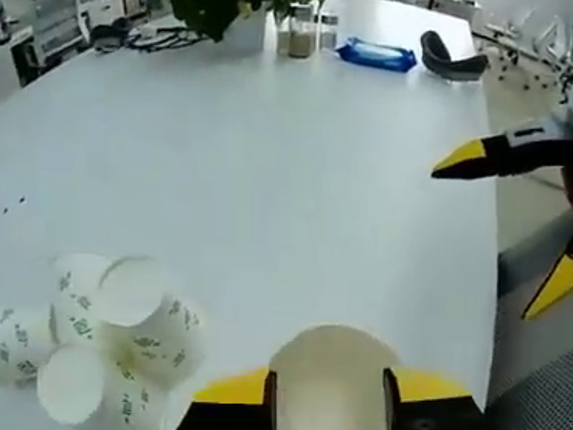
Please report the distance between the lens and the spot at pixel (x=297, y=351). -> 6.1 in
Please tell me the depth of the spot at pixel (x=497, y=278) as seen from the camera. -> 11.8 in
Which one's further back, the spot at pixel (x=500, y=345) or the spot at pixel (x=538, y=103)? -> the spot at pixel (x=538, y=103)
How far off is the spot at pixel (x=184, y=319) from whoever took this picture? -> 8.3 in
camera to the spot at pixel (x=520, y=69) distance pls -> 122.6 in
